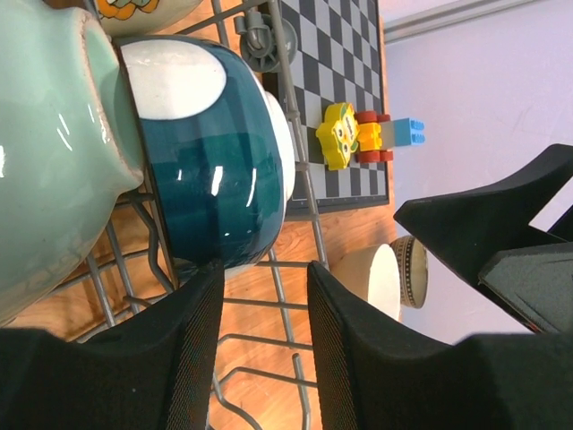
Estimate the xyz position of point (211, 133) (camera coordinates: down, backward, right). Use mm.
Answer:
(-27, -129, -25)

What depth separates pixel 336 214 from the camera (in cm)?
48.3

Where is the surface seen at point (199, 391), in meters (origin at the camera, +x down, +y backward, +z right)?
(0.043, -0.093, -0.021)

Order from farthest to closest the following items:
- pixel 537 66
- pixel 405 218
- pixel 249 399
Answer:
1. pixel 537 66
2. pixel 249 399
3. pixel 405 218

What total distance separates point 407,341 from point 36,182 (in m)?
0.09

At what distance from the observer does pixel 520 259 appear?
14.4 cm

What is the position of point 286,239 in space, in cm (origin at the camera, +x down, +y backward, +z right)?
(2.4, -37.8, 0.0)

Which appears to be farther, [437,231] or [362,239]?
[362,239]

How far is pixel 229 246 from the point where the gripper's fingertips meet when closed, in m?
0.02

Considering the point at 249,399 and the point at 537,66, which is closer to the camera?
the point at 249,399

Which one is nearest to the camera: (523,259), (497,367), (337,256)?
(497,367)

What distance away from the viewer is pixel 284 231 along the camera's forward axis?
0.37 metres

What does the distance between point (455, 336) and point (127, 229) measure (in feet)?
2.24

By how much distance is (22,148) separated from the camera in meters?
0.09

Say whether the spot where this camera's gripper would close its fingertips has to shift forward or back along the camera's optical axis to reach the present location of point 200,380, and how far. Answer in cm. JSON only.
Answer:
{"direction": "back", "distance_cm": 5.6}

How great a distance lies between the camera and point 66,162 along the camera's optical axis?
0.10 metres

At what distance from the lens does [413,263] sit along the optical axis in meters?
0.57

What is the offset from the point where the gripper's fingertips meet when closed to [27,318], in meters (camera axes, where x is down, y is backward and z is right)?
(0.028, -0.022, -0.111)

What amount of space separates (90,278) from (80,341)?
3.2 centimetres

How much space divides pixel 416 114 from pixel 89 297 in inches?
26.46

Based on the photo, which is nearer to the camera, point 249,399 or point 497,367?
point 497,367

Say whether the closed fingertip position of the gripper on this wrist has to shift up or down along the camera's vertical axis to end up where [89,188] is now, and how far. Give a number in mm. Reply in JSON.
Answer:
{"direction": "up", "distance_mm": 27}

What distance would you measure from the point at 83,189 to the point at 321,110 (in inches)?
13.23

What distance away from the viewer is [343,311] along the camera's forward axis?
0.09 metres

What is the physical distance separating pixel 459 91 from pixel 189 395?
0.73m

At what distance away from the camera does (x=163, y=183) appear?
0.12m

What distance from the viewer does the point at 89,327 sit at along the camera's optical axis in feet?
0.64
